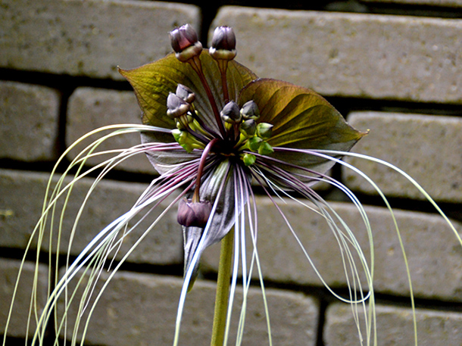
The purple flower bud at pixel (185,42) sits 42cm from the camera.
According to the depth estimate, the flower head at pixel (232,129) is 45cm from the camera.
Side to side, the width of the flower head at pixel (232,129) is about 18cm.
